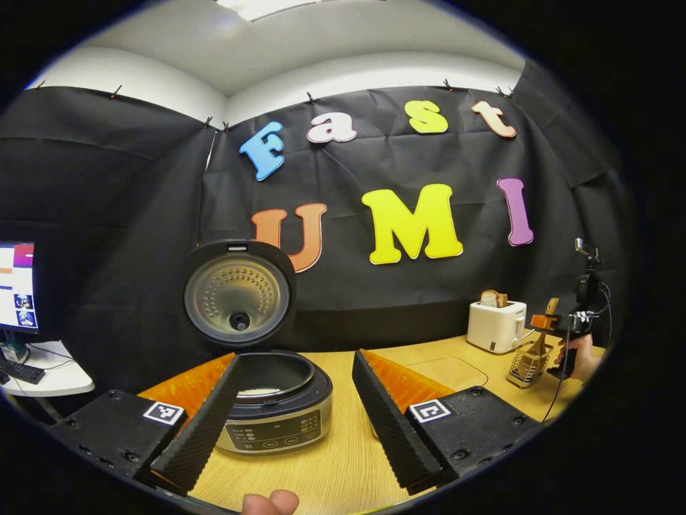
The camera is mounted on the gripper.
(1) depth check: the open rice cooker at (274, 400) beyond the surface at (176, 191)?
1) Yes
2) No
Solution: 2)
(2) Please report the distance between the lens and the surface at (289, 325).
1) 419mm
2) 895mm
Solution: 1)
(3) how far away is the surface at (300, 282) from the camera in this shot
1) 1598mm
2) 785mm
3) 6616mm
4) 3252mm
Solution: 2)
